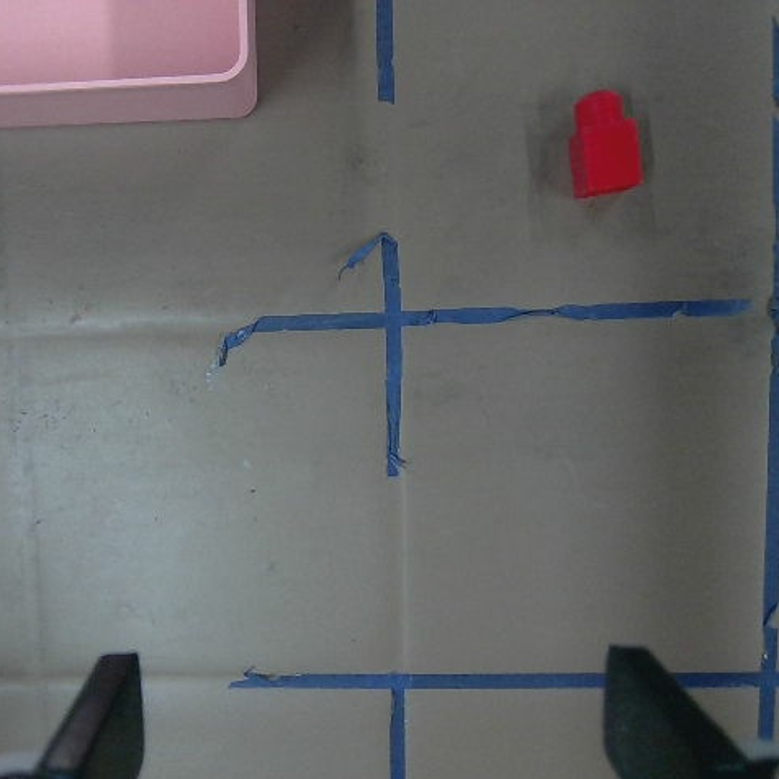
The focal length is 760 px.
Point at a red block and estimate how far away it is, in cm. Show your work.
Pixel: (606, 143)
Edges: (598, 92), (610, 191)
Apparent span = √((610 − 598)² + (191 − 92)²) = 100 px
Real span ≈ 5.9 cm
Distance = focal length × real span / apparent span = 760 × 5.9 / 100 = 44.8 cm
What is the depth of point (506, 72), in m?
0.47
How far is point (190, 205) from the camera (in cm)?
48.6
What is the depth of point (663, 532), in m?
0.49
